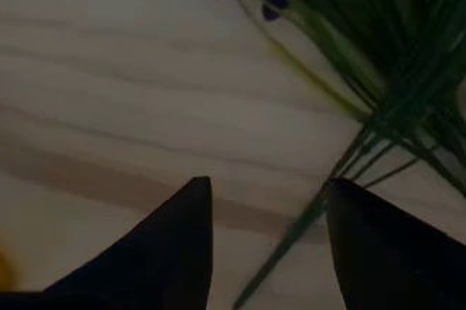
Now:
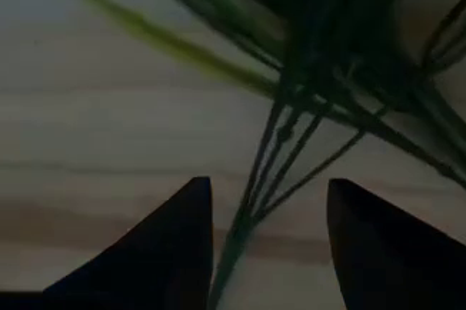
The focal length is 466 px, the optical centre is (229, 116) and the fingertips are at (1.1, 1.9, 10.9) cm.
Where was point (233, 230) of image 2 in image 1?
[301, 217]
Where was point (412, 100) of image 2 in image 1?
[456, 143]
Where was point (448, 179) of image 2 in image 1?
out of view
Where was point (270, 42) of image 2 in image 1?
[372, 87]
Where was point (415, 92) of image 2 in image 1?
[459, 138]
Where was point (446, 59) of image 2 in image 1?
out of view
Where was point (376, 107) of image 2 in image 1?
[431, 144]
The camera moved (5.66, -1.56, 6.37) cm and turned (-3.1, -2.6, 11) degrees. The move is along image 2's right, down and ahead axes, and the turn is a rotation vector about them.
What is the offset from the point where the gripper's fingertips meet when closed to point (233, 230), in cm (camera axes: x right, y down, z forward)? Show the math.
In image 1: (301, 217)
Lens distortion: small
With the camera's turn undone = (301, 217) rotated by (3.1, 2.6, -11) degrees = (338, 174)
Shift in x = 338 - 233 = 105 px
Pixels from centre = 338 - 229 = 109 px
Depth = (focal length * move right - pixels from centre * move ahead) / shift = (466 * 5.66 - 109 * 6.37) / 105 = (2637.56 - 694.33) / 105 = 1943.23 / 105 = 18.5 cm
Right of the camera = (x - centre x) * depth / focal length = (233 - 229) * 18.5 / 466 = 0.2 cm
Down from the camera = (y - centre y) * depth / focal length = (230 - 116) * 18.5 / 466 = 4.5 cm
Offset = (right, down, depth) - fingertips = (0.2, 4.5, 18.5) - (1.1, 1.9, 10.9) = (-0.9, 2.6, 7.6) cm
Is that point where the fingertips would close? no
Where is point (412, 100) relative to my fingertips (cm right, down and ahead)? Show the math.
In image 1: (456, 143)
Lens distortion: small
With the camera's turn undone = (456, 143) rotated by (3.1, 2.6, -11) degrees = (481, 71)
Shift in x = 481 - 412 = 69 px
Pixels from centre = 481 - 229 = 252 px
Depth = (focal length * move right - pixels from centre * move ahead) / shift = (466 * 5.66 - 252 * 6.37) / 69 = (2637.56 - 1605.24) / 69 = 1032.32 / 69 = 15.0 cm
Right of the camera = (x - centre x) * depth / focal length = (412 - 229) * 15.0 / 466 = 5.9 cm
Down from the camera = (y - centre y) * depth / focal length = (100 - 116) * 15.0 / 466 = -0.5 cm
Offset = (right, down, depth) - fingertips = (5.9, -0.5, 15.0) - (1.1, 1.9, 10.9) = (4.8, -2.4, 4.1) cm
Is that point where the fingertips would close? no
